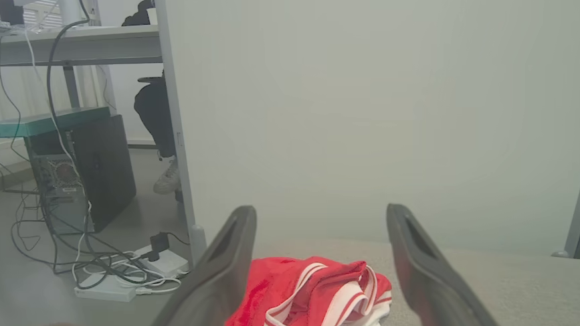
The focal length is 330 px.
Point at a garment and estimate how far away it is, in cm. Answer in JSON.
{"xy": [302, 318], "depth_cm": 31.2}
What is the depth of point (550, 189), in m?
0.749
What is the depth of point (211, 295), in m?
0.073
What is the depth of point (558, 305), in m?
0.391
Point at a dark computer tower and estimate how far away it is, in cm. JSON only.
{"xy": [96, 142], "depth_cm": 150.3}
